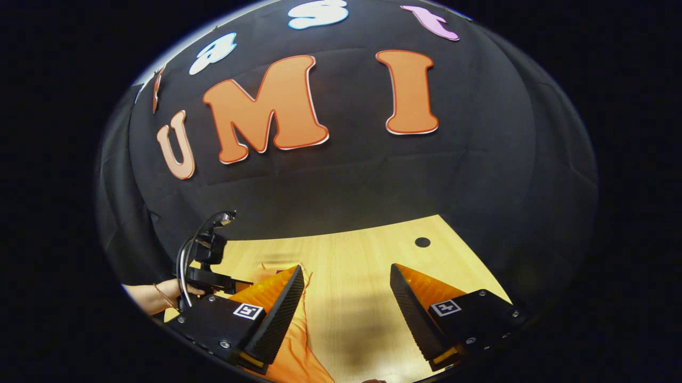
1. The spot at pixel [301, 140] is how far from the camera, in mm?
433 mm
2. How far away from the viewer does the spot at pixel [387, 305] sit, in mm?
309 mm
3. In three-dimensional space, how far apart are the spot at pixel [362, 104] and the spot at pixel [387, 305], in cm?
56.0 cm
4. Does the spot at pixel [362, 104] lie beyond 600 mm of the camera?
No
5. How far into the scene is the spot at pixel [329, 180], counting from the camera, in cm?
50.6 cm
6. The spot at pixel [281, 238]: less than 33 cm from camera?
No
